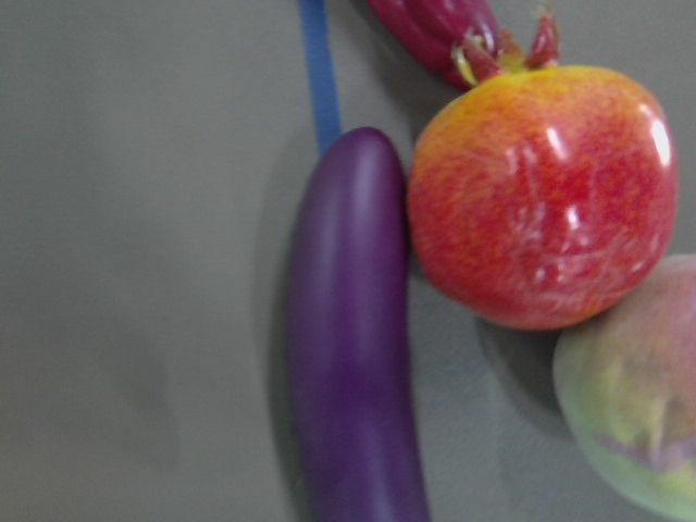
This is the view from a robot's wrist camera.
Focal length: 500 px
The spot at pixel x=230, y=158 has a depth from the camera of 19.6 centimeters.
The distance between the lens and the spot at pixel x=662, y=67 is 21.7 centimeters.
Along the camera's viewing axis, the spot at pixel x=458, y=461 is 21.2 centimeters out.
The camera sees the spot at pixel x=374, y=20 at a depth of 20.1 centimeters.
